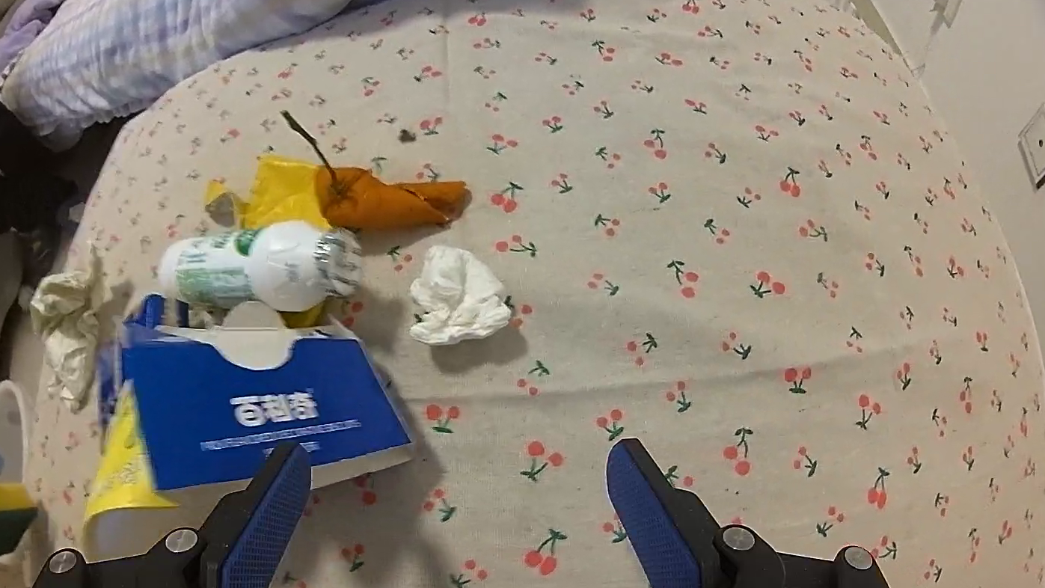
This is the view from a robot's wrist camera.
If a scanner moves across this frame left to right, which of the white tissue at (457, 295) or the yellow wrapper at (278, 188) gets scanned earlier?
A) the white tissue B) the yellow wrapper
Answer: B
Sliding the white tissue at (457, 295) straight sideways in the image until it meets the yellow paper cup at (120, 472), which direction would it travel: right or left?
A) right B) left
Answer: B
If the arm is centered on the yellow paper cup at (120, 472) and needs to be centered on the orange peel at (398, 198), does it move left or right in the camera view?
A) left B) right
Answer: B
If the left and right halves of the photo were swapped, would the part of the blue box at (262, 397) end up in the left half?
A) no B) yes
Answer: A
